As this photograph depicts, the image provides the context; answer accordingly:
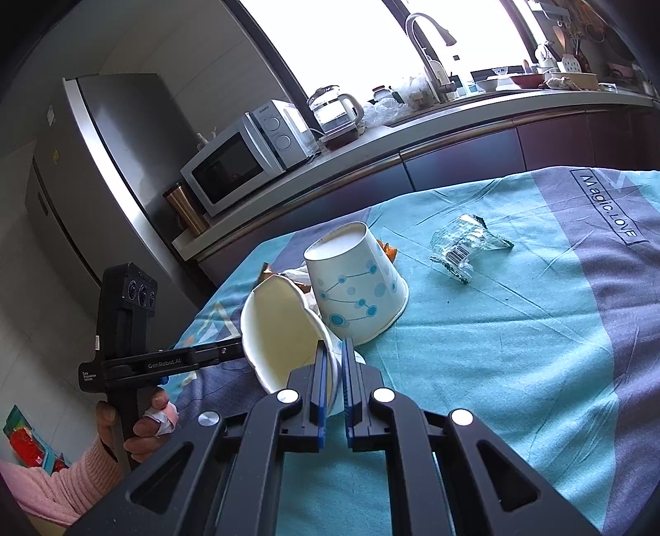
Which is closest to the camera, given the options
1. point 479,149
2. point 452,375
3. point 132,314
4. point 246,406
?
point 452,375

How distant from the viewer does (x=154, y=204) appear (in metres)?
0.709

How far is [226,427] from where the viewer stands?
6.7cm

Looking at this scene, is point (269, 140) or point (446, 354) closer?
point (446, 354)

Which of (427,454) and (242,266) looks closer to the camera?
(427,454)

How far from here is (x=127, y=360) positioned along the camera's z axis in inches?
5.24

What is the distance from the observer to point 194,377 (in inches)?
11.11

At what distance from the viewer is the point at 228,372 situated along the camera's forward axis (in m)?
0.258

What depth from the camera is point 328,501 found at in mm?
112

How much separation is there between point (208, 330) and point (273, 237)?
399 mm

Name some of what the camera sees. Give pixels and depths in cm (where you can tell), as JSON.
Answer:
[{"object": "tilted paper cup", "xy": [280, 330], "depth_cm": 14.2}, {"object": "barcode", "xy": [456, 255], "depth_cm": 19.9}, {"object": "pink sleeve", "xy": [77, 482]}, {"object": "microwave", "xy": [247, 152], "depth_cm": 71.8}]

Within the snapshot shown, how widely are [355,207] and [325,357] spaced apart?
57.3 centimetres

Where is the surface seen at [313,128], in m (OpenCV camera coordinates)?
(-0.081, -0.709, 0.982)

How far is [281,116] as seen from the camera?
66.3 cm

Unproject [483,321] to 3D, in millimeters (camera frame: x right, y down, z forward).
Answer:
(110, 26, 159)

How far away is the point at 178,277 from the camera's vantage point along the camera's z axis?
0.754 meters

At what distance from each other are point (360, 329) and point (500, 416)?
12.1 cm
